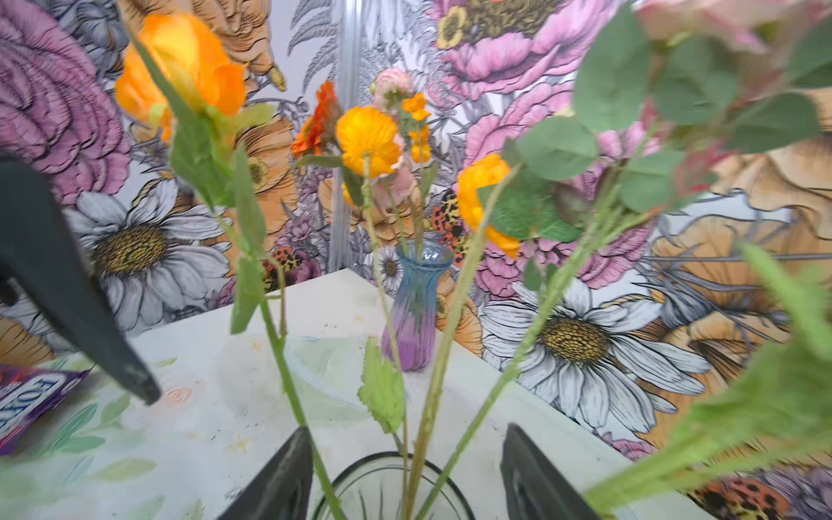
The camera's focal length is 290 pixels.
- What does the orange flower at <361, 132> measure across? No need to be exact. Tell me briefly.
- 0.05 metres or so.
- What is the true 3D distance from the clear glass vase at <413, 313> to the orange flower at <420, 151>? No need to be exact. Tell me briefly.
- About 0.28 metres.
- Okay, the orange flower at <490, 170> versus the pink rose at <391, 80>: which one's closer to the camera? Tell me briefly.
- The nearer one is the orange flower.
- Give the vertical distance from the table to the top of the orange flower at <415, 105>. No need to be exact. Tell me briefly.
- Its top is 0.43 metres up.
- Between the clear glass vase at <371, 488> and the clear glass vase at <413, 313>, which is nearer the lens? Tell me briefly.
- The closer one is the clear glass vase at <371, 488>.
